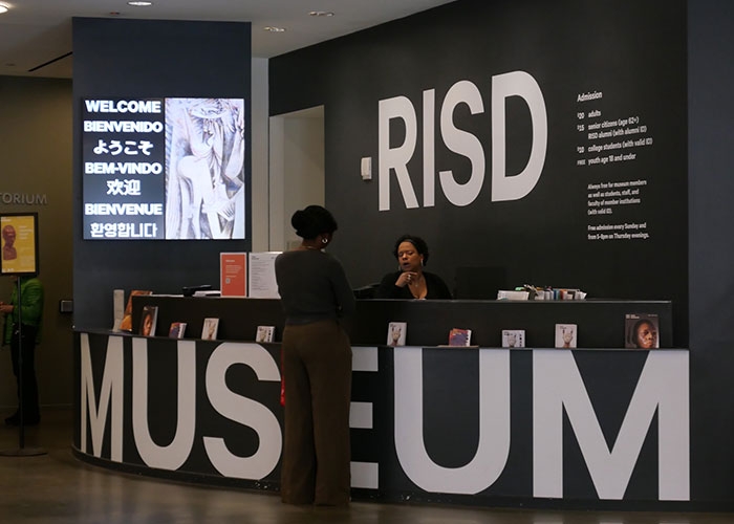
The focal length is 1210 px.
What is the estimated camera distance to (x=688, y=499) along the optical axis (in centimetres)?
634

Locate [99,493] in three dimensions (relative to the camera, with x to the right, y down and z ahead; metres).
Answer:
(-1.57, 1.35, 7.10)

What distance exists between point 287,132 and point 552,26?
386 centimetres

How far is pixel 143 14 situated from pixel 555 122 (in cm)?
322

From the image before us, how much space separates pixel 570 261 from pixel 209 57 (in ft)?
11.0

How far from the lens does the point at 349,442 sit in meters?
6.67

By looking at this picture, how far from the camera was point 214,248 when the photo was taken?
9.32m

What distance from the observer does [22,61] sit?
11.0m

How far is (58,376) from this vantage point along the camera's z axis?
11969mm

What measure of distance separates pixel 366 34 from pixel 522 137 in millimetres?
2234

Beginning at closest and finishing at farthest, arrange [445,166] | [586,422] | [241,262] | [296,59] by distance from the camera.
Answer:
[586,422] → [241,262] → [445,166] → [296,59]

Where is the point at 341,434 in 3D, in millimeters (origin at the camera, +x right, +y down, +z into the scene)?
(-139, 931, 6551)

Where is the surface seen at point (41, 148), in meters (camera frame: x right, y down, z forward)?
(-3.21, -1.12, 11.95)

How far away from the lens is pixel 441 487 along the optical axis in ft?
21.5

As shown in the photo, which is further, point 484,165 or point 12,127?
point 12,127

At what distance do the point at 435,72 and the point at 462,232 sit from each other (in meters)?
1.26

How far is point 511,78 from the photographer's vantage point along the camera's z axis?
8352 millimetres

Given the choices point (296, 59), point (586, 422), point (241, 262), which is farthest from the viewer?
point (296, 59)

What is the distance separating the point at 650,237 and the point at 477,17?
8.14ft

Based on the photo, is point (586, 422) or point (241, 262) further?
point (241, 262)

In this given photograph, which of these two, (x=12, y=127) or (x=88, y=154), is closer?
(x=88, y=154)

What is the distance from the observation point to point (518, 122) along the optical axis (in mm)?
8281

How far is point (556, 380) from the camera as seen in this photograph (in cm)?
639
